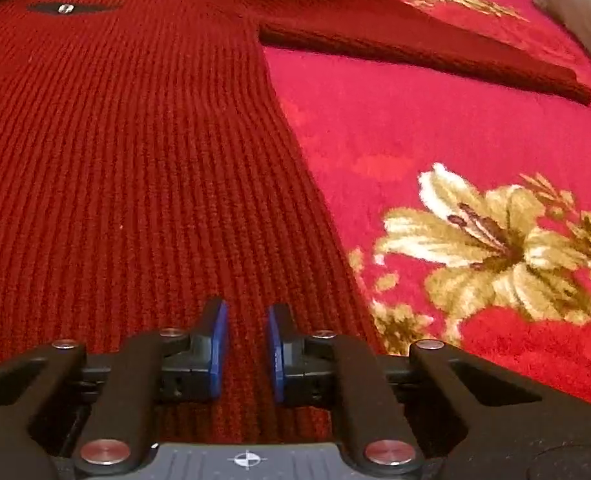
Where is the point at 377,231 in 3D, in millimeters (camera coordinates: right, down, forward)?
(40, -4, 233)

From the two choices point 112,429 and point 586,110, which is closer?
point 112,429

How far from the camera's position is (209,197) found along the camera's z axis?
0.20 metres

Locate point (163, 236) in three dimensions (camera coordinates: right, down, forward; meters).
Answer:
(-0.050, -0.001, 0.178)

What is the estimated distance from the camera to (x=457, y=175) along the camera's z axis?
0.937 ft

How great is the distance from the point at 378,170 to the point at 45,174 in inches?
6.90

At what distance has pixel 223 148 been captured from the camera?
229 mm

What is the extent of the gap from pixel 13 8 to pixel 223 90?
21.1cm

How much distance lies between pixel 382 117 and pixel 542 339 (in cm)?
17.8

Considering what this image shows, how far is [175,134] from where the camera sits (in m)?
0.23

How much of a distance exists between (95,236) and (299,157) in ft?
0.36

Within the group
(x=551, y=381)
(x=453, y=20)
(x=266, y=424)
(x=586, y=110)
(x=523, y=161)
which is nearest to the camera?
(x=266, y=424)

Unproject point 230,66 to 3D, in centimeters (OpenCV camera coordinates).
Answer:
(-4.0, -11.0, 29.1)

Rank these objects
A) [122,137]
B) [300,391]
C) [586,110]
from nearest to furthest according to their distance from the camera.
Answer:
[300,391] → [122,137] → [586,110]

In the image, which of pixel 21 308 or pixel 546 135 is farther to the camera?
pixel 546 135

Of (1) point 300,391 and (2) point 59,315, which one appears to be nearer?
(1) point 300,391

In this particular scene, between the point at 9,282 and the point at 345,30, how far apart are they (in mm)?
342

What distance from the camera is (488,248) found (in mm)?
243

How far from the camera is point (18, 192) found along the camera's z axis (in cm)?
17.6

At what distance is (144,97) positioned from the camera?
0.25m

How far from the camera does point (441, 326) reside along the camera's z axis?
7.91 inches

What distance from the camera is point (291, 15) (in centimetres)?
38.2

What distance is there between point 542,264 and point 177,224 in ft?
0.64
